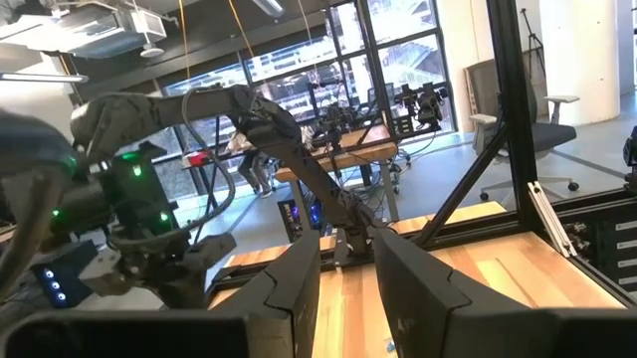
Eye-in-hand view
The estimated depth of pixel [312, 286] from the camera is 7.7 cm.
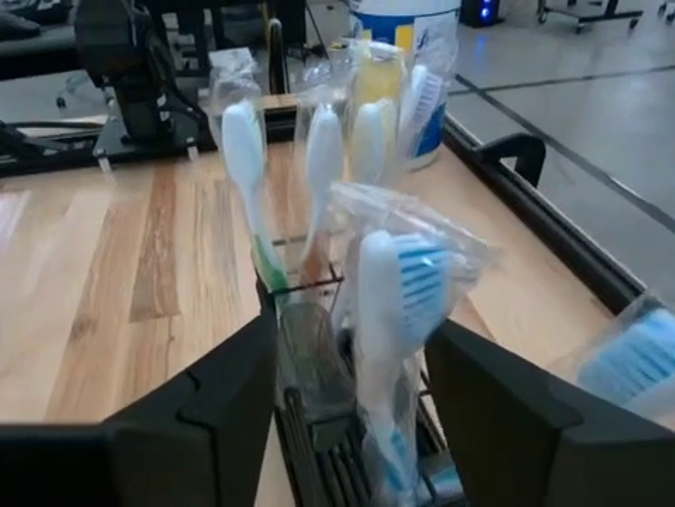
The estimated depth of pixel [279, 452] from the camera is 26.3 cm.
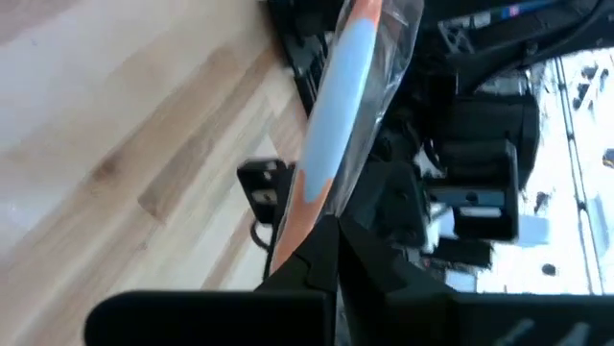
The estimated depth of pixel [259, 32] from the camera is 38.3 cm.
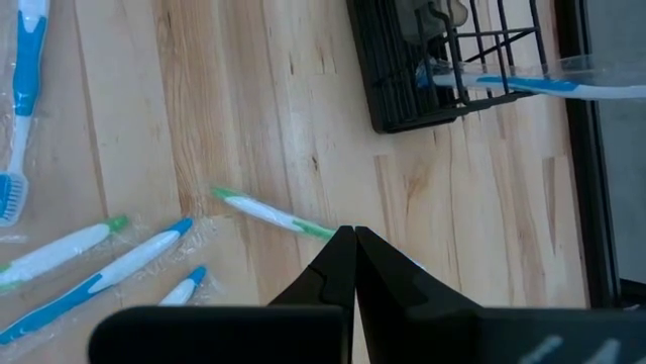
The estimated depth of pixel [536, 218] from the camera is 34.2 cm.
